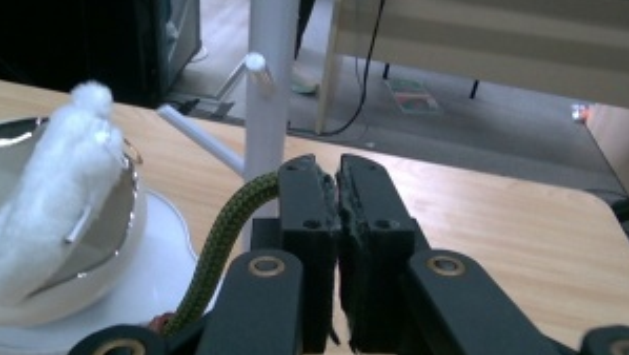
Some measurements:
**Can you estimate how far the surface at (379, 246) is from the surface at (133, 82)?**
approx. 1583 millimetres

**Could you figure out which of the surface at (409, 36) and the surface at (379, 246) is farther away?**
the surface at (409, 36)

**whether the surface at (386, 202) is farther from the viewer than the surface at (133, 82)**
no

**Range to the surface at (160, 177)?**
approx. 437 millimetres

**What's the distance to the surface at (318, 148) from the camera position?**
approx. 510 millimetres

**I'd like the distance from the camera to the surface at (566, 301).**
approx. 377 millimetres

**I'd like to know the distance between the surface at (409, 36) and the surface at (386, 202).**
approx. 1487 millimetres

